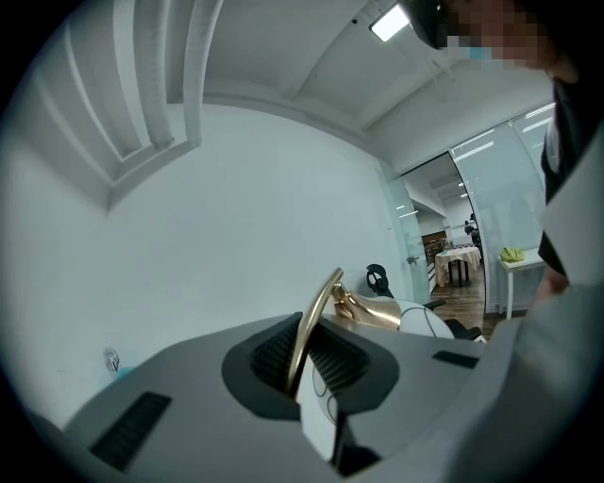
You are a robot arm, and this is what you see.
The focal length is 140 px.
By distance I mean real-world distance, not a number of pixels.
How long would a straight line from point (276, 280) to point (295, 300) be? Roughly 16.5 cm in a straight line.
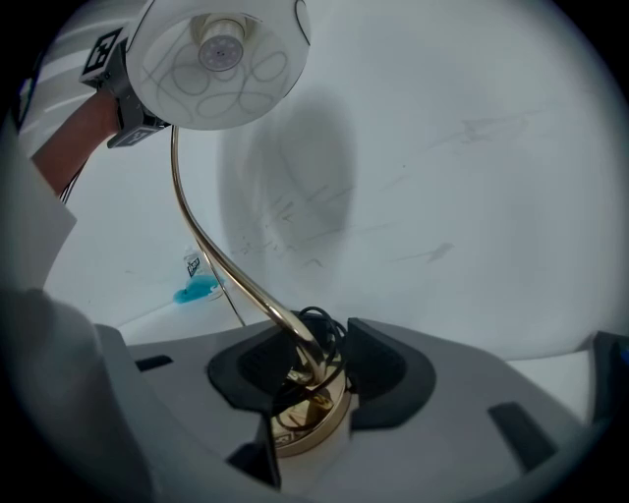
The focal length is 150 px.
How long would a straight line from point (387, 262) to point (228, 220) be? Roughly 37.6 cm in a straight line.
